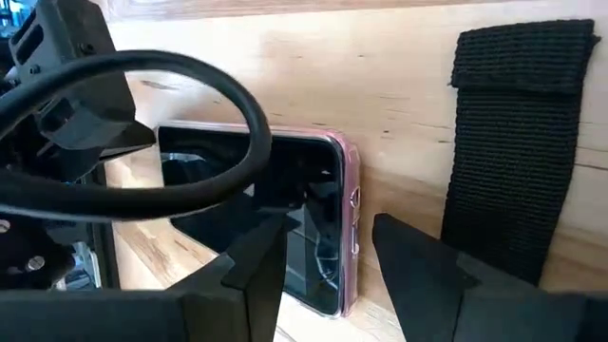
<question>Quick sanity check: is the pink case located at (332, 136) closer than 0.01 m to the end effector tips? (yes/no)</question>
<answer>no</answer>
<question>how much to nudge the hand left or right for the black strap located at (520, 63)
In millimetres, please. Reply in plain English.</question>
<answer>Seen from the wrist camera, the black strap located at (520, 63) is offset from the fingertips by 41 mm to the right.</answer>
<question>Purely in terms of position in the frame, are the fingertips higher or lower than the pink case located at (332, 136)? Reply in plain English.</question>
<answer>In the frame, the fingertips appear lower than the pink case located at (332, 136).</answer>
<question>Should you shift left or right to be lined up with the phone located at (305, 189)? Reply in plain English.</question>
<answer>Measured against the claw, the phone located at (305, 189) lies left.</answer>
